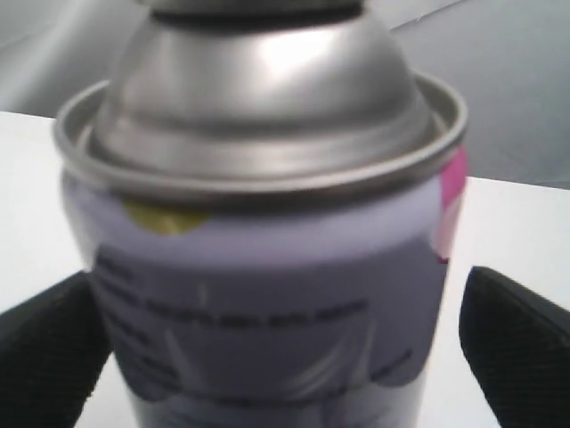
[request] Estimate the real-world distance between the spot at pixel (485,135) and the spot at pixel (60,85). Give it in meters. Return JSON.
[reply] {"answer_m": 0.650}
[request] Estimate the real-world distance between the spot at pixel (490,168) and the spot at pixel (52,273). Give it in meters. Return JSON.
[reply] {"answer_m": 0.557}
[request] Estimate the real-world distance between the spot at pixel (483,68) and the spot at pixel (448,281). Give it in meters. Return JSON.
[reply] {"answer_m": 0.408}
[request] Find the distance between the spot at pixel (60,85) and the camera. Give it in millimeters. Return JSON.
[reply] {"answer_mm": 717}
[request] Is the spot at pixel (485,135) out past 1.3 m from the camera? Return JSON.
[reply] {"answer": false}
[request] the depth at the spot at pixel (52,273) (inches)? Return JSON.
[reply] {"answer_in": 9.3}
